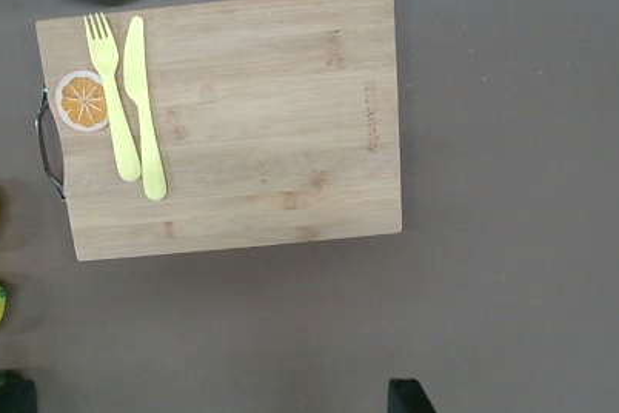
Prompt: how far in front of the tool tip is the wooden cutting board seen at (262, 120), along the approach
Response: 41.2 cm more.

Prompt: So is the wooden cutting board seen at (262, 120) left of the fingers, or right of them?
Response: Right, judging by the image.

